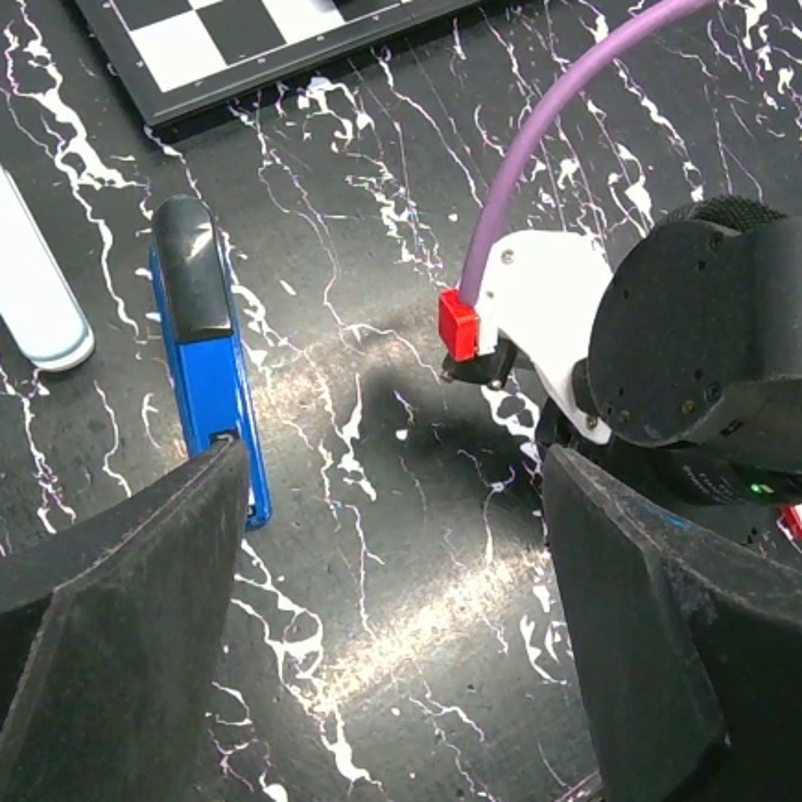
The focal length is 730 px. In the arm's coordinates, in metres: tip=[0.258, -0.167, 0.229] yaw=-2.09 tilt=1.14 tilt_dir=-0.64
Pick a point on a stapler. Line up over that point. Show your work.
Stapler: pixel (205, 362)
Where the gripper would land: (282, 516)
Offset right in the picture ≈ -0.041 m
Offset up in the picture ≈ 0.062 m
Picture right, in the arm's axes = (cos(yaw), sin(yaw)) = (cos(-2.09), sin(-2.09)) = (-0.496, -0.868)
Picture up, in the arm's axes = (-sin(yaw), cos(yaw)) = (0.868, -0.496)
Move = offset right × picture right + offset up × picture up = -0.041 × (-0.496, -0.868) + 0.062 × (0.868, -0.496) = (0.074, 0.005) m
Goal = tip + move = (0.258, -0.167) + (0.074, 0.005) = (0.332, -0.162) m
Distance to move = √(0.074² + 0.005²) = 0.074 m
Lined up before moving (within 0.02 m)? 0.074 ≥ 0.02, so no
